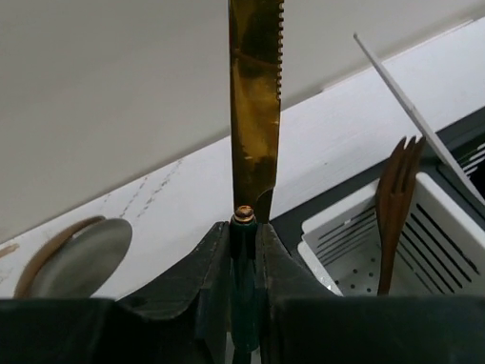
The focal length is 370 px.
The spot at [168, 244] is farther from the camera than the upright copper knife at [256, 80] by 23.0 centimetres.
The spot at [5, 246] is farther from the camera than the spot at [302, 282] by 27.4 centimetres.
The spot at [93, 80] is farther from the camera than the spot at [390, 199] by 8.2 centimetres.
The spot at [41, 146] is farther from the camera than the spot at [383, 317] by 27.2 centimetres.
Between the spot at [390, 199] and the upright copper knife at [256, 80], the distance is 12.3 centimetres.
